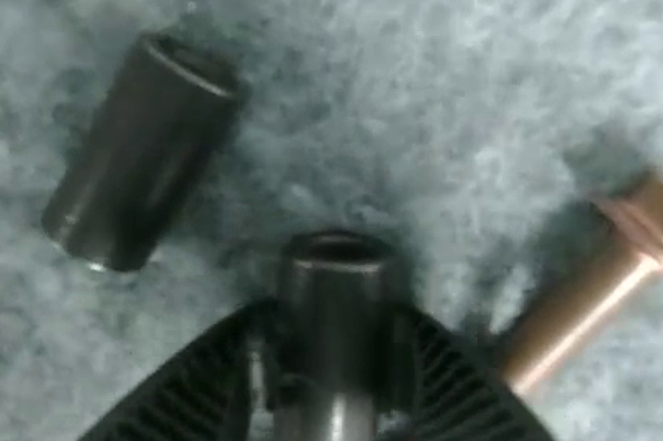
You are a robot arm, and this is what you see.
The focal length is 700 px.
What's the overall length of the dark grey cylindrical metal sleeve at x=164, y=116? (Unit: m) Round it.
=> 0.04 m
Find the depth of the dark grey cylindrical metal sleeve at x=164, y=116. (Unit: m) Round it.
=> 0.10 m
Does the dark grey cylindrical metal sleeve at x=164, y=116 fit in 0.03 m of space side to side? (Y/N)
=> Y
